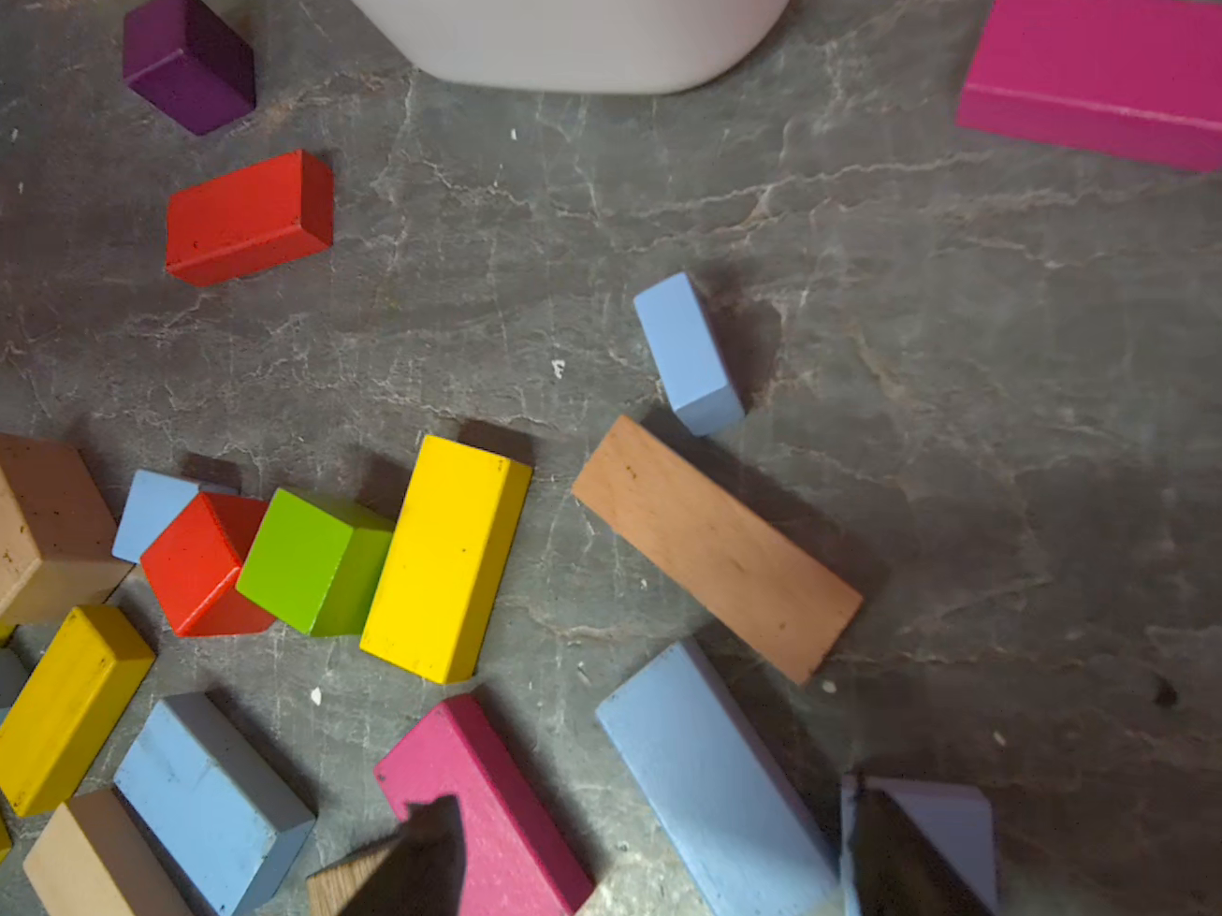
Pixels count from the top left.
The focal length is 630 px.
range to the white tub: 16 centimeters
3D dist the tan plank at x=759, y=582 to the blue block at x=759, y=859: 6 centimeters
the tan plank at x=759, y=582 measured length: 7 centimeters
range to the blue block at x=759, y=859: 14 centimeters
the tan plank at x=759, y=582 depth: 15 centimeters
